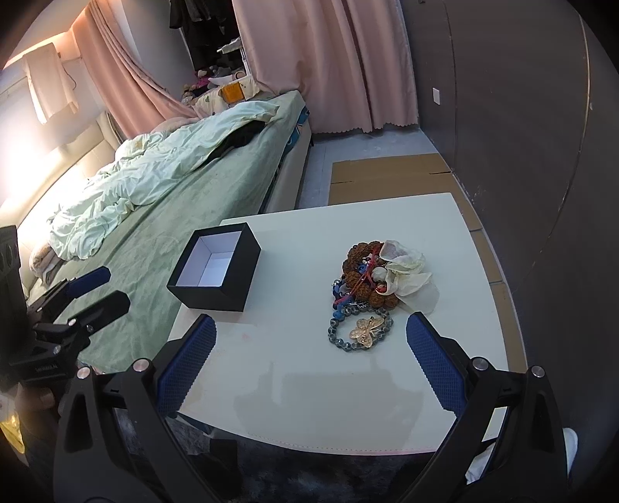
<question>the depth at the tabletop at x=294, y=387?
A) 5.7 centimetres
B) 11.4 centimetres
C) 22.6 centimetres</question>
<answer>C</answer>
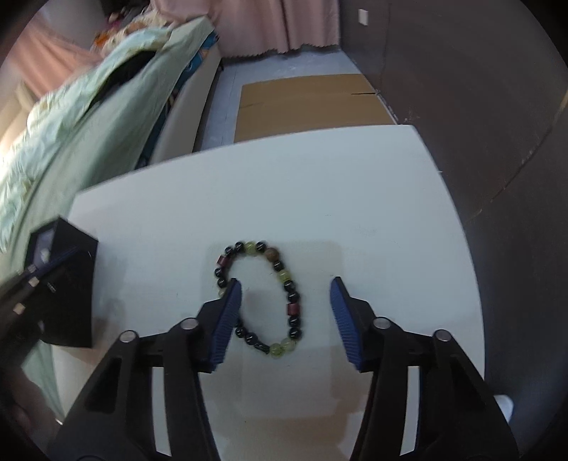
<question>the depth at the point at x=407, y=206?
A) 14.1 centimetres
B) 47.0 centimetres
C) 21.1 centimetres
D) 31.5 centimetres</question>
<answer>A</answer>
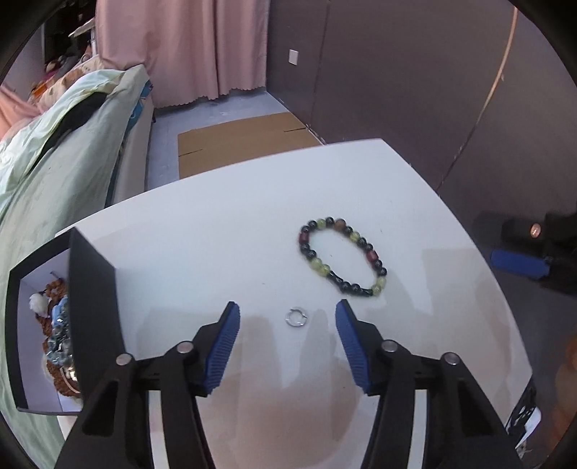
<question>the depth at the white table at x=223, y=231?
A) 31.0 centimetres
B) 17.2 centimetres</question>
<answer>B</answer>
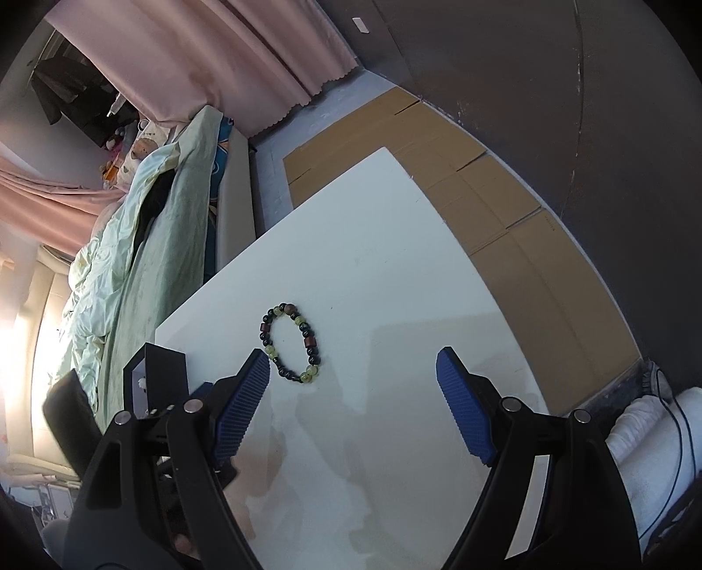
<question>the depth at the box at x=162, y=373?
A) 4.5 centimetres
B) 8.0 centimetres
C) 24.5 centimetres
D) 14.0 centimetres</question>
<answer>C</answer>
